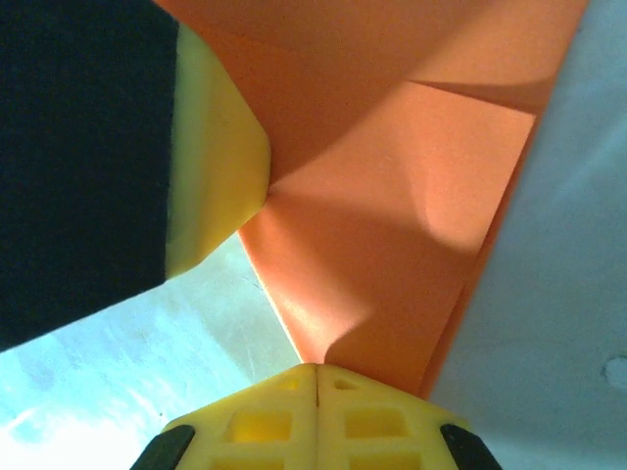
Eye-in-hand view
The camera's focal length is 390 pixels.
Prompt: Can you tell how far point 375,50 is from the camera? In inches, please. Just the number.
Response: 2.9

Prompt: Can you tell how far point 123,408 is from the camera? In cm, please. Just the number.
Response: 13.3

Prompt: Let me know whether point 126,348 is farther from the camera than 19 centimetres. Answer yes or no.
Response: no

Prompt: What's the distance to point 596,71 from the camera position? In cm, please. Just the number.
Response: 6.1

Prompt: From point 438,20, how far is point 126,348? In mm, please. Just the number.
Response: 127

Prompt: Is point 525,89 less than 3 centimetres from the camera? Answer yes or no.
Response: no

